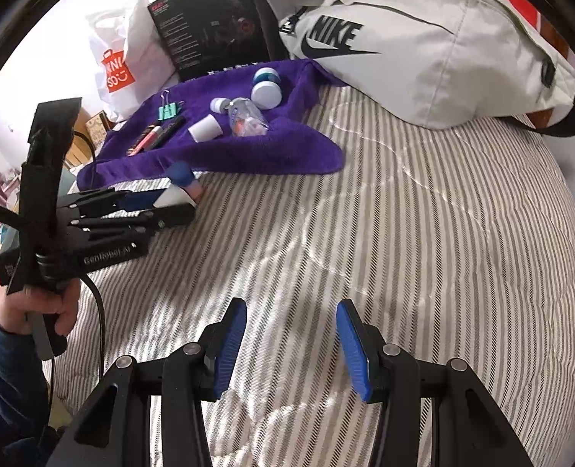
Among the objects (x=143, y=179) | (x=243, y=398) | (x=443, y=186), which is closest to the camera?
(x=243, y=398)

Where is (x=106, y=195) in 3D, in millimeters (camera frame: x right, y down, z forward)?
(-167, -37, 169)

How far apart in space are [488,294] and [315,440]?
0.15 metres

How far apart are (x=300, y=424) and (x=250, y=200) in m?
0.17

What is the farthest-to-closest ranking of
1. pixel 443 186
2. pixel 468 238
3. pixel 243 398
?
1. pixel 443 186
2. pixel 468 238
3. pixel 243 398

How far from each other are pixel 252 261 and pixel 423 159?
0.18 metres

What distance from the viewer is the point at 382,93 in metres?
0.21

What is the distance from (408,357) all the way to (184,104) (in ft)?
1.49

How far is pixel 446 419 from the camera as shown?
0.04 m

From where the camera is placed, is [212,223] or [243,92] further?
[243,92]

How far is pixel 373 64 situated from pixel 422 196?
151mm

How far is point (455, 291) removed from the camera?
0.12 m

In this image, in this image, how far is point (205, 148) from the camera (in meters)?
0.20

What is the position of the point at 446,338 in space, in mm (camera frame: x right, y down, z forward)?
(100, 65, 112)

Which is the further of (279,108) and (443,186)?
(279,108)

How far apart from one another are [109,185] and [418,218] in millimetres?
405

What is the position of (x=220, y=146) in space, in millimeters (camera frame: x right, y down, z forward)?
(-59, -77, 194)

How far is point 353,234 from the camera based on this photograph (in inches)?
6.41

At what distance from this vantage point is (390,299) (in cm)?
13.4

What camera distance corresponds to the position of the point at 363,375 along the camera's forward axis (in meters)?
0.07

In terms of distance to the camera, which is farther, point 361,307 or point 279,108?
point 279,108

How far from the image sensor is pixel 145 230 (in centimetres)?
13.5

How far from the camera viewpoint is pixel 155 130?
299mm
